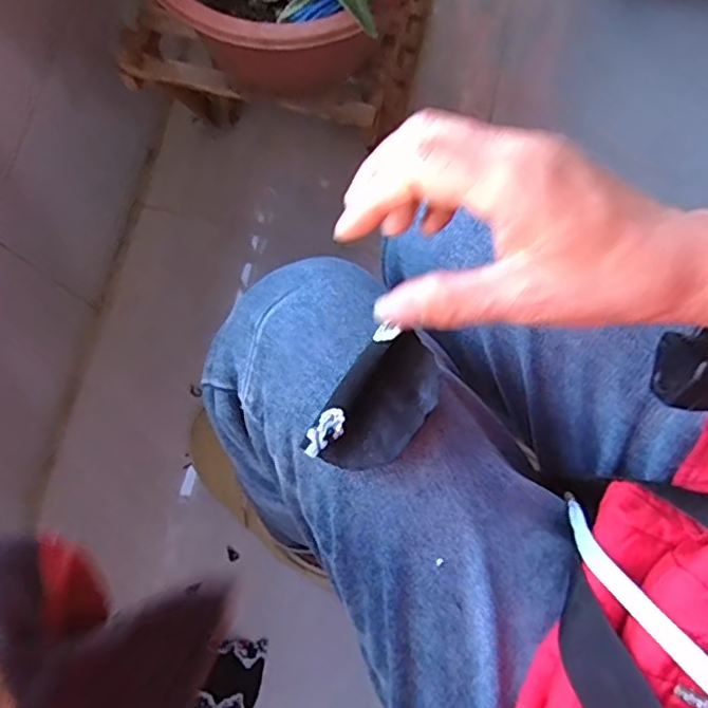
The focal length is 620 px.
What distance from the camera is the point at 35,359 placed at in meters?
0.712

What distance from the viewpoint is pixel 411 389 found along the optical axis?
1.046 ft

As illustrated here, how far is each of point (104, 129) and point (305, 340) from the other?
23.18 inches

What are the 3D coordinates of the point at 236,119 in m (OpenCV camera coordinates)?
(-0.164, -0.325, 0.863)

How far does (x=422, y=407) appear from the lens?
0.315 meters

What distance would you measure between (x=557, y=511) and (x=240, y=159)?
69.0cm

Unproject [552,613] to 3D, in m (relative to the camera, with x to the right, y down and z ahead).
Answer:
(0.105, 0.137, 0.328)

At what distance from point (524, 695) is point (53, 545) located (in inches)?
9.40

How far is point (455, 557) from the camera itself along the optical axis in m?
0.315

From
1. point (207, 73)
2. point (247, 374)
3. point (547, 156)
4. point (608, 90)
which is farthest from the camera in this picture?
point (608, 90)

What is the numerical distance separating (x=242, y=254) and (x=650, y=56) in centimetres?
78.4

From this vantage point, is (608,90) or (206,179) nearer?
(206,179)

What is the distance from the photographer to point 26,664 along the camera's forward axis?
5.78 inches

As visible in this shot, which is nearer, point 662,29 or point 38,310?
point 38,310

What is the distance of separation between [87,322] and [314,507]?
572mm

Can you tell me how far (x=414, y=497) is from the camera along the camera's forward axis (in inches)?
12.37

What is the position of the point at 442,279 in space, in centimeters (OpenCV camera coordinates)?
(3.4, -2.9, 24.0)

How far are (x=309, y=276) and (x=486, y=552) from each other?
6.81 inches

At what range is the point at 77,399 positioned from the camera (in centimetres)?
78.9

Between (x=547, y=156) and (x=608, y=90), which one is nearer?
(x=547, y=156)

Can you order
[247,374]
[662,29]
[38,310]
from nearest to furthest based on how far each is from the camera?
[247,374], [38,310], [662,29]

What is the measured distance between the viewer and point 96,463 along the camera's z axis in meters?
0.776

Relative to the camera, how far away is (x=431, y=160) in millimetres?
226
